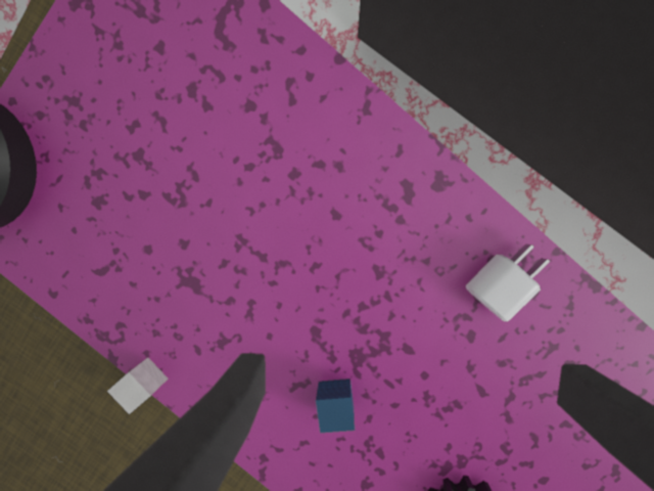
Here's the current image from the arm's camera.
The distance between the lens and the charger at (x=506, y=283) is 18 cm.
Seen from the camera, point (x=251, y=294) lies at a depth of 21 cm.
The z-distance from the camera to the cube at (x=335, y=406) is 19 cm.
